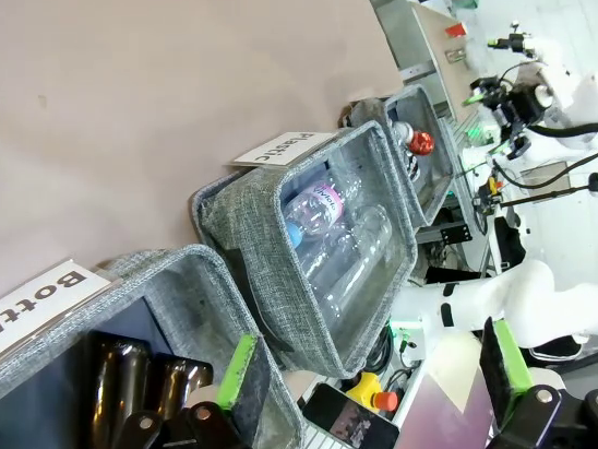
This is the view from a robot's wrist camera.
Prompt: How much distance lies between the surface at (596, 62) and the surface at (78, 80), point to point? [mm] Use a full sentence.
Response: From the surface at (596, 62) to the surface at (78, 80) it is 3335 millimetres.

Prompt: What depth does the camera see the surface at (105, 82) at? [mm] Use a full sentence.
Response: The distance from the camera to the surface at (105, 82) is 324 millimetres.

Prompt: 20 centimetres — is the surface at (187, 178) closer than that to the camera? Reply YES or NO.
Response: NO

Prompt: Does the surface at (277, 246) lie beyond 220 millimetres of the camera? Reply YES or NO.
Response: YES

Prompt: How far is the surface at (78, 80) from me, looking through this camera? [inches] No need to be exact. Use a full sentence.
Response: The surface at (78, 80) has a depth from the camera of 12 inches.

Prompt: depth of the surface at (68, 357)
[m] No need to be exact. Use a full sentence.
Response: Measured from the camera, the surface at (68, 357) is 0.26 metres away.

